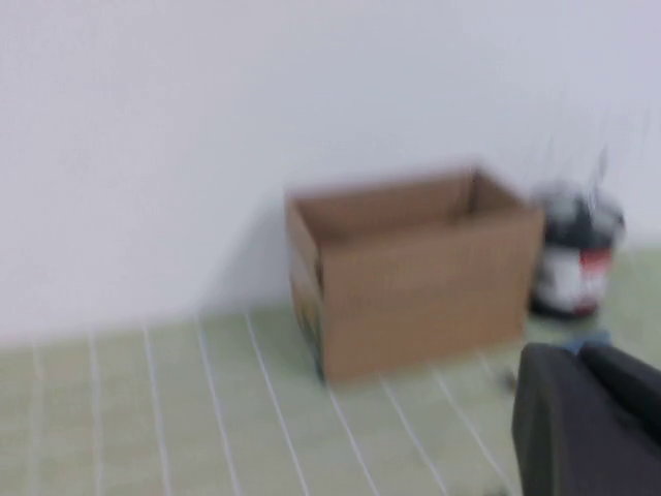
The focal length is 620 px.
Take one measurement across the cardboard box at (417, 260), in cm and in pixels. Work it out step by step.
Physical size ~ 16.6 cm
Edge pixels: (406, 183), (433, 359)
Size in pixels = sqrt((433 - 406)**2 + (359 - 183)**2) = 178 px
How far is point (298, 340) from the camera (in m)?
0.602
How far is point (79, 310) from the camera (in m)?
0.597
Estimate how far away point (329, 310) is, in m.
0.510
